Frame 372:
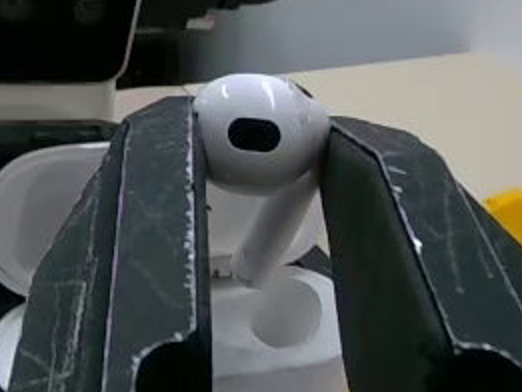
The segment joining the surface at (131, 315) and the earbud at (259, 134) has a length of 0.039 m.
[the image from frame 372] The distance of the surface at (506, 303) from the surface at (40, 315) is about 0.037 m.
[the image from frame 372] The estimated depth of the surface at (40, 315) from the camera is 0.062 m.
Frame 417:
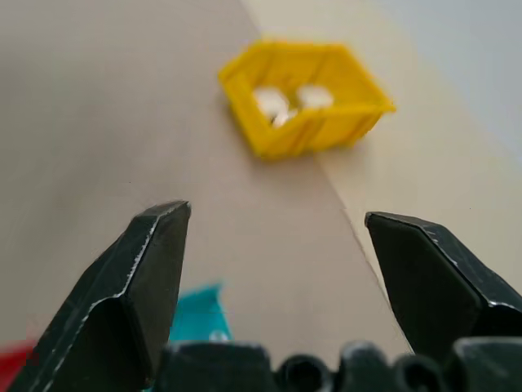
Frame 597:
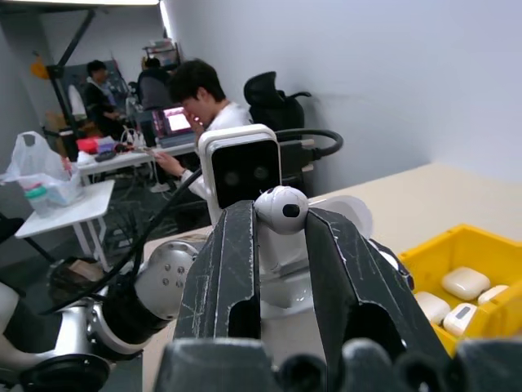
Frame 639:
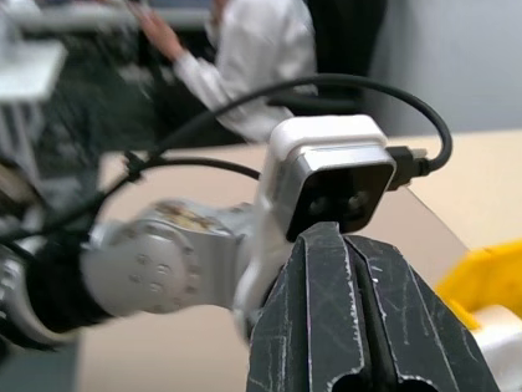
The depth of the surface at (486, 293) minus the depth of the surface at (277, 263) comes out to 0.191 m.
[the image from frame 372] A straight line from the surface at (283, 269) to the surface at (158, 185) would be 0.070 m long.
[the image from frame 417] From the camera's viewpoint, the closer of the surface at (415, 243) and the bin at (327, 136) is the surface at (415, 243).
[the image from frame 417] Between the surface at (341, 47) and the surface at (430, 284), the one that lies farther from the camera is the surface at (341, 47).
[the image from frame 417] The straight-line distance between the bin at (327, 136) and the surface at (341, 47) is 0.121 m.
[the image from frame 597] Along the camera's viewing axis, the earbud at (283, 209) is 0.093 m out.
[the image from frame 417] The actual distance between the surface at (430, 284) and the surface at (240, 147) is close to 0.299 m.
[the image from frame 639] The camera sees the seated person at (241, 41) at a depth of 1.225 m.
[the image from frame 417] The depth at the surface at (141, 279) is 0.061 m.
